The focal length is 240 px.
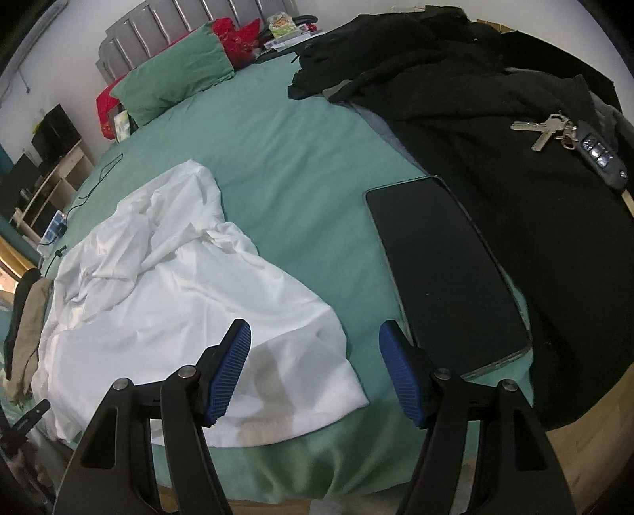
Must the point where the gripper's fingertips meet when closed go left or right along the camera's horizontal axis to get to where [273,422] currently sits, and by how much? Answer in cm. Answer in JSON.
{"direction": "left", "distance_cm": 2.7}

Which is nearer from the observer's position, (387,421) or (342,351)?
(387,421)

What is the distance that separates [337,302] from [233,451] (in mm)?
124

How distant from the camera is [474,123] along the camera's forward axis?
15.2cm

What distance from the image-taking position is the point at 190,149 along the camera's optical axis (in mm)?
387

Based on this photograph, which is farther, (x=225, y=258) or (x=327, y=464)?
(x=225, y=258)

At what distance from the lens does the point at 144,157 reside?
499mm

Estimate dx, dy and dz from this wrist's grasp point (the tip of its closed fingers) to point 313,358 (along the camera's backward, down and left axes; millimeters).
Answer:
(-3, 18, 3)

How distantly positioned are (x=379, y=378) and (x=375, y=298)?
51 mm

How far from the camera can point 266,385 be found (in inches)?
5.08

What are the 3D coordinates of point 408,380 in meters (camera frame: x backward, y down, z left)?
(-0.074, 0.040, -0.032)

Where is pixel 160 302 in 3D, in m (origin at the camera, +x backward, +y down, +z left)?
(-0.192, 0.037, 0.146)

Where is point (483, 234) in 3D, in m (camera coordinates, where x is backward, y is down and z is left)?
(-0.138, -0.020, -0.114)

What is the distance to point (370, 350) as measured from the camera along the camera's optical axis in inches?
5.40

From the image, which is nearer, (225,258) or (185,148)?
(225,258)

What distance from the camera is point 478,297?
11.9 cm

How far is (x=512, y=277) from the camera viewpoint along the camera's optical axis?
118mm

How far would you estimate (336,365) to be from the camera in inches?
5.14

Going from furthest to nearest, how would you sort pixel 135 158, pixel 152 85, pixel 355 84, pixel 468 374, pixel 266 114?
pixel 152 85
pixel 135 158
pixel 266 114
pixel 355 84
pixel 468 374

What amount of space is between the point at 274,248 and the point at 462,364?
0.523 feet

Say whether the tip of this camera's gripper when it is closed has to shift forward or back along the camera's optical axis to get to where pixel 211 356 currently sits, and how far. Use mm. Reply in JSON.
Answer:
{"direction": "back", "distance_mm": 47}

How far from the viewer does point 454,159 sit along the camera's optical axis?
16.8cm

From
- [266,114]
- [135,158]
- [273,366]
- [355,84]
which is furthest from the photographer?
[135,158]

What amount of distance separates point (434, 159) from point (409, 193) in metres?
0.048

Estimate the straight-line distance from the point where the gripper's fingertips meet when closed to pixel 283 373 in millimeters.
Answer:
34

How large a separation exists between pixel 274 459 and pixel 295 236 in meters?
0.165

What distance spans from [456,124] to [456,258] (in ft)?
0.423
